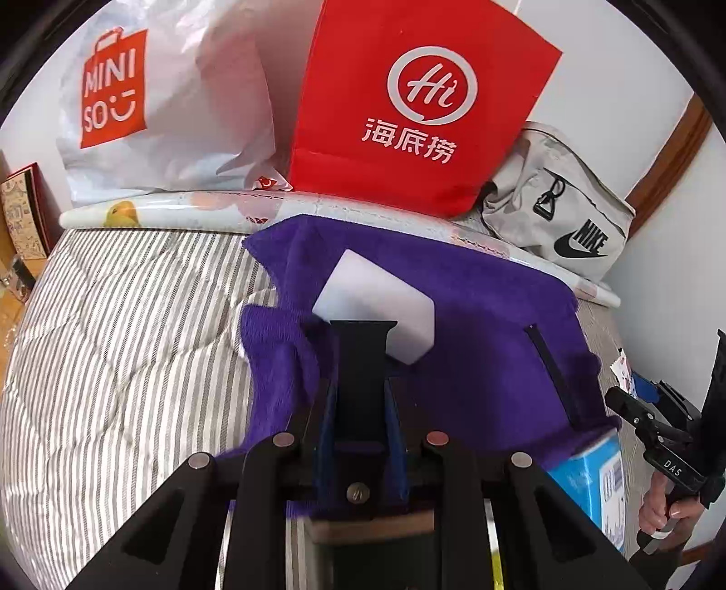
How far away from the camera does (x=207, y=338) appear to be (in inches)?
7.13

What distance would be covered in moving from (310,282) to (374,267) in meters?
0.04

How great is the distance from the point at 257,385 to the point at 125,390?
0.11 meters

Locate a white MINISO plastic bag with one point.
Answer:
(168,99)

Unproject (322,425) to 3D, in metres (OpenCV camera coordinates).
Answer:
(-0.012, 0.037, 0.088)

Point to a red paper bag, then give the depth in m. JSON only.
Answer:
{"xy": [418, 104], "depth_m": 0.198}

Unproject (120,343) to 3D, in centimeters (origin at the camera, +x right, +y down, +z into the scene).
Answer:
(-18.3, 2.2, 15.5)

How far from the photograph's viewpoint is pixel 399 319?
0.605 ft

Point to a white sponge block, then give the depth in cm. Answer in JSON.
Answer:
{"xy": [377, 303], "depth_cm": 18.2}

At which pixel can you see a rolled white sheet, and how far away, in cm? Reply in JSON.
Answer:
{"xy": [291, 208], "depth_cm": 21.6}

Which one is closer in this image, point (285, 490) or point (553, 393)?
point (285, 490)

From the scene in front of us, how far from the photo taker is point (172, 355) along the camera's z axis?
0.546ft

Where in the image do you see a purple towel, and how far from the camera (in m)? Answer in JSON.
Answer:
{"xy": [477, 317], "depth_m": 0.258}

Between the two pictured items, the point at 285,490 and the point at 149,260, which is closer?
the point at 285,490

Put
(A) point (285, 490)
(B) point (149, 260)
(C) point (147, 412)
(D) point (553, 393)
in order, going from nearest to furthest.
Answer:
(A) point (285, 490)
(C) point (147, 412)
(B) point (149, 260)
(D) point (553, 393)

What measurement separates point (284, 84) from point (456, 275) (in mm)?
260

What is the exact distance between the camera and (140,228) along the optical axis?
20.4cm

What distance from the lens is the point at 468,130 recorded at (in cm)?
22.0

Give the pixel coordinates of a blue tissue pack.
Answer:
(595, 477)

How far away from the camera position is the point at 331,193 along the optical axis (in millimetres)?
289

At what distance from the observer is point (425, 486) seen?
0.07 meters

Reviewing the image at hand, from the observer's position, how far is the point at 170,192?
0.19 meters

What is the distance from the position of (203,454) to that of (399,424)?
6.4 centimetres
